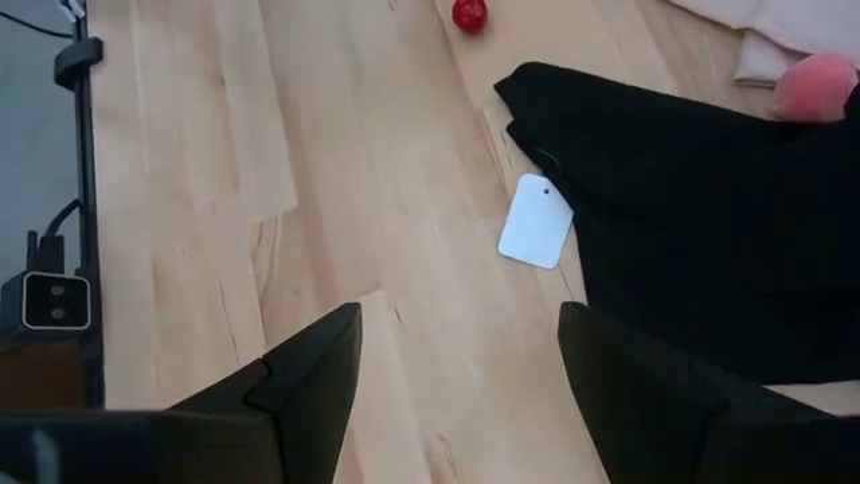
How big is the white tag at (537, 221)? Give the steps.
Physical size ≈ 5.1 cm
Opposite edges: (524, 263), (551, 181)
Size in pixels = √((551 - 524)² + (263 - 181)²) = 86 px
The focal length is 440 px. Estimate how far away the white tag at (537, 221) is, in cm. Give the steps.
Depth = focal length × physical size / size in pixels = 440 × 5.1 / 86 = 26.1 cm
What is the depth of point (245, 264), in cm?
32.1
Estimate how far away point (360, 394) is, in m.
0.272
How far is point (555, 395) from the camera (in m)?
0.237
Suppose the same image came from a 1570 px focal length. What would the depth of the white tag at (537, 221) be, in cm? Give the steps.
Depth = focal length × physical size / size in pixels = 1570 × 5.1 / 86 = 93.1 cm
